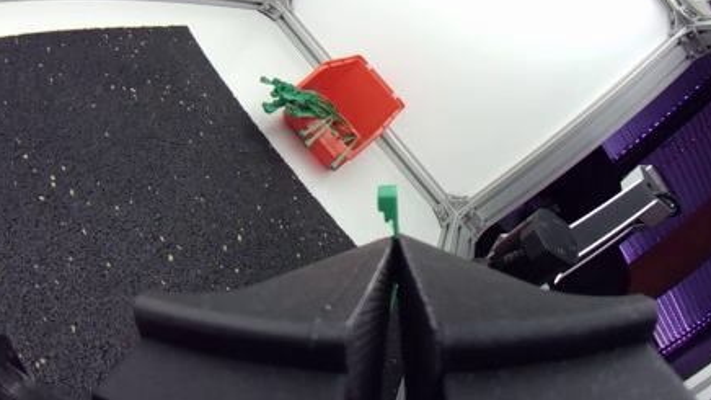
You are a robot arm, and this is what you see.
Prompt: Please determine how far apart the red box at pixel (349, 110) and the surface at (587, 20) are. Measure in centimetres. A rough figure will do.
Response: 57 centimetres

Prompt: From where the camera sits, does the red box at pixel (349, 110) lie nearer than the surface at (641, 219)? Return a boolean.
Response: False

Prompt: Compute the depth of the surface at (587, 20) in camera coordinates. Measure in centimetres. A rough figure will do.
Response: 62 centimetres

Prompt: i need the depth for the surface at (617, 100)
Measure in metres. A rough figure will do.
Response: 0.63 metres

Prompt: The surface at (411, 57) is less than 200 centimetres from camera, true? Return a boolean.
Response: True

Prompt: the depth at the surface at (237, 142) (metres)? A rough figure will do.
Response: 0.47 metres

